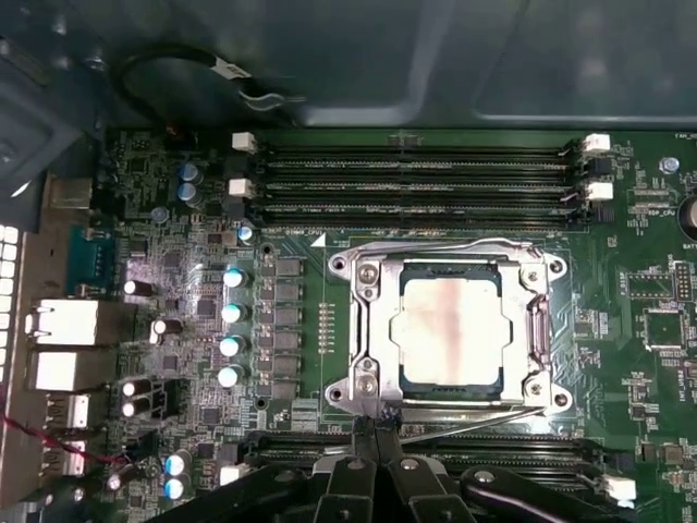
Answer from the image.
1. How far into the scene is the cpu seen at (449, 330), counting from the camera (millimeters)? Tell me briefly.
In this image, the depth of the cpu seen at (449, 330) is roughly 178 millimetres.
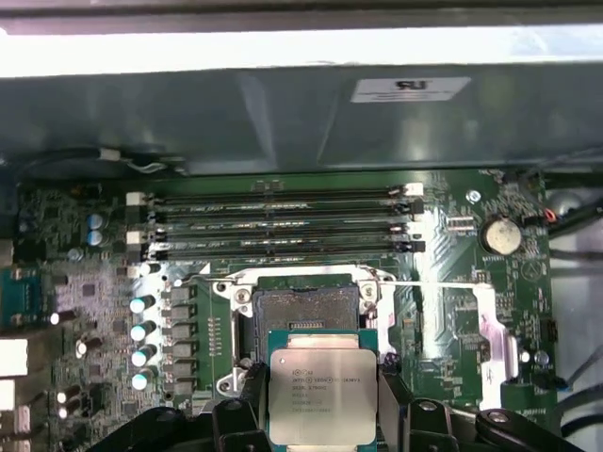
2. How far into the scene is the open socket seen at (306, 306), counting from the camera (millimeters)? Tell me briefly.
In this image, the depth of the open socket seen at (306, 306) is roughly 209 millimetres.
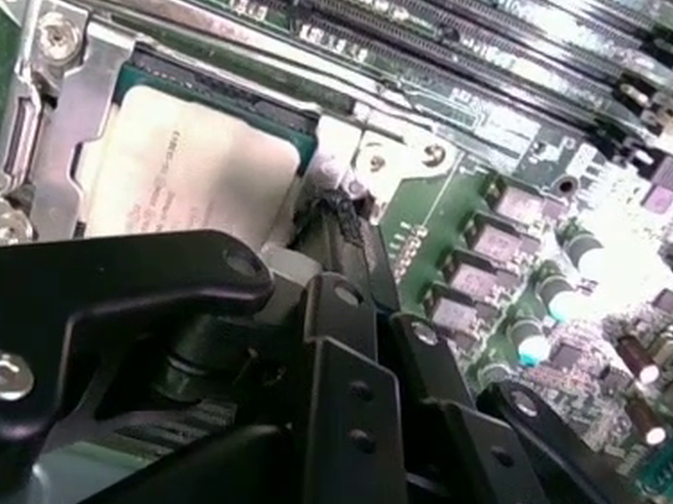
3. How far into the scene is the cpu seen at (187, 161), counting from the camera (millimeters)? Tell me briefly.
In this image, the depth of the cpu seen at (187, 161) is roughly 150 millimetres.
